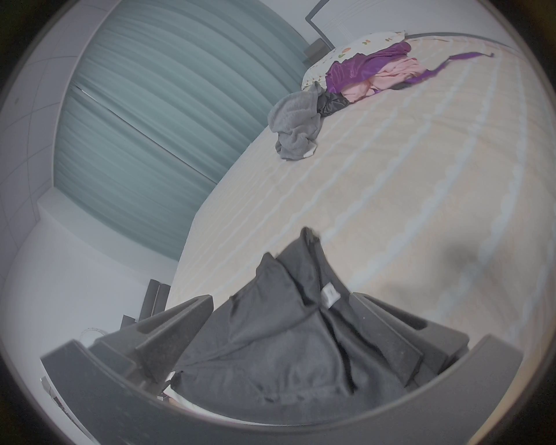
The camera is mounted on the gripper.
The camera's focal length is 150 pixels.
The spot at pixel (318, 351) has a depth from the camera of 121mm.
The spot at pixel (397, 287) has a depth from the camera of 112mm.
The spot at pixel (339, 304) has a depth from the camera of 140mm.
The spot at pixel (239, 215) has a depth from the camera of 473mm.
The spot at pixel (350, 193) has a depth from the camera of 206mm.
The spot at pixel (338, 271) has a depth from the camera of 165mm.
